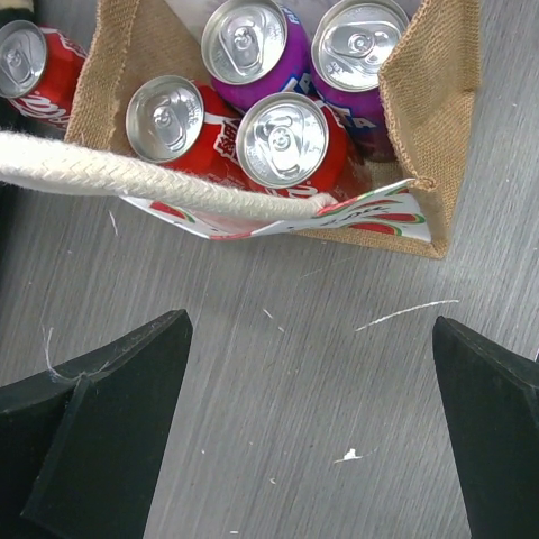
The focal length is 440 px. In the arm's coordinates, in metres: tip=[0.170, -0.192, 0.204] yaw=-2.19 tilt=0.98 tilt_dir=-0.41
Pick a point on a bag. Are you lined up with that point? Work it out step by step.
Bag: pixel (143, 42)
Spot straight below the gripper: (387, 309)
Gap right in the picture ≈ -0.136 m
Gap up in the picture ≈ 0.167 m
Picture right, in the arm's axes = (cos(yaw), sin(yaw)) = (cos(-2.19), sin(-2.19)) = (-0.580, -0.814)
Picture up, in the arm's axes = (-sin(yaw), cos(yaw)) = (0.814, -0.580)
Move = gap right × picture right + gap up × picture up = -0.136 × (-0.580, -0.814) + 0.167 × (0.814, -0.580) = (0.215, 0.014) m
New position = tip + move = (0.170, -0.192) + (0.215, 0.014) = (0.385, -0.178) m
Length of the move = √(0.215² + 0.014²) = 0.215 m
Lined up (within 0.02 m)? 0.215 ≥ 0.02, so no
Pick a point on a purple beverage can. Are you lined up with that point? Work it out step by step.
Purple beverage can: pixel (255, 42)
Spot straight below the gripper: (387, 309)
Gap right in the picture ≈ -0.059 m
Gap up in the picture ≈ 0.153 m
Picture right, in the arm's axes = (cos(yaw), sin(yaw)) = (cos(-2.19), sin(-2.19)) = (-0.580, -0.814)
Picture up, in the arm's axes = (-sin(yaw), cos(yaw)) = (0.814, -0.580)
Move = gap right × picture right + gap up × picture up = -0.059 × (-0.580, -0.814) + 0.153 × (0.814, -0.580) = (0.159, -0.041) m
New position = tip + move = (0.170, -0.192) + (0.159, -0.041) = (0.329, -0.233) m
Length of the move = √(0.159² + (-0.041)²) = 0.164 m
Lined up (within 0.02 m)? 0.164 ≥ 0.02, so no
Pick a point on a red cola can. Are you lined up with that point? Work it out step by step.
Red cola can: pixel (33, 64)
Spot straight below the gripper: (387, 309)
Gap right in the picture ≈ -0.222 m
Gap up in the picture ≈ 0.163 m
Picture right, in the arm's axes = (cos(yaw), sin(yaw)) = (cos(-2.19), sin(-2.19)) = (-0.580, -0.814)
Picture up, in the arm's axes = (-sin(yaw), cos(yaw)) = (0.814, -0.580)
Move = gap right × picture right + gap up × picture up = -0.222 × (-0.580, -0.814) + 0.163 × (0.814, -0.580) = (0.261, 0.086) m
New position = tip + move = (0.170, -0.192) + (0.261, 0.086) = (0.431, -0.106) m
Length of the move = √(0.261² + 0.086²) = 0.275 m
Lined up (within 0.02 m)? 0.275 ≥ 0.02, so no
